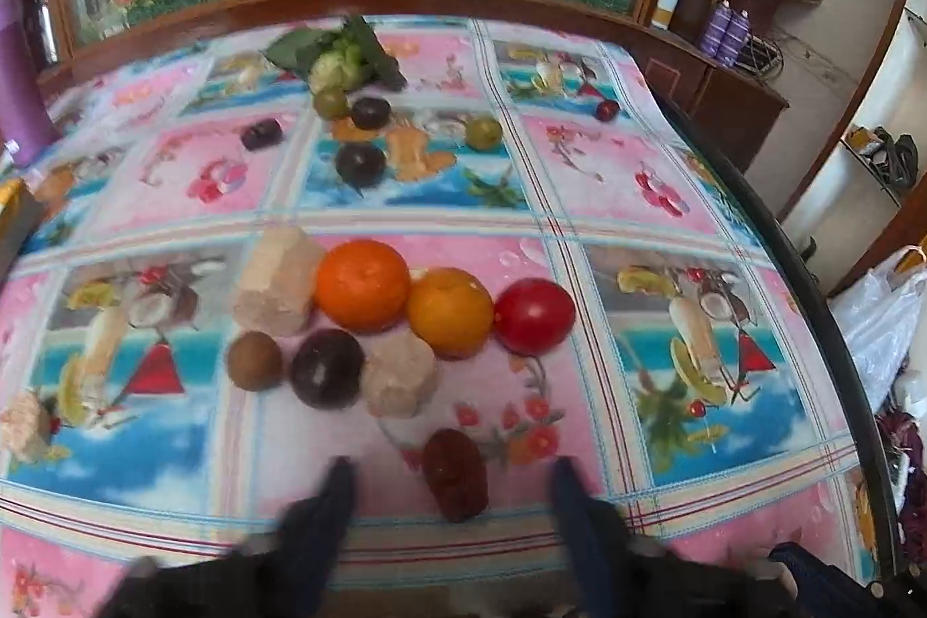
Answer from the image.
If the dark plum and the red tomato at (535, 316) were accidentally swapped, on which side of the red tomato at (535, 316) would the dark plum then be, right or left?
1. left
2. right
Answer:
2
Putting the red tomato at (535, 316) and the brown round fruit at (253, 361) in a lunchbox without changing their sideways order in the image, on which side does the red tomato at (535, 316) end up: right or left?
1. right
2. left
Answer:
1
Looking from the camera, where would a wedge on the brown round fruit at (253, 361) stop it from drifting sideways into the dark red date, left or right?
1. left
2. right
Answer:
2
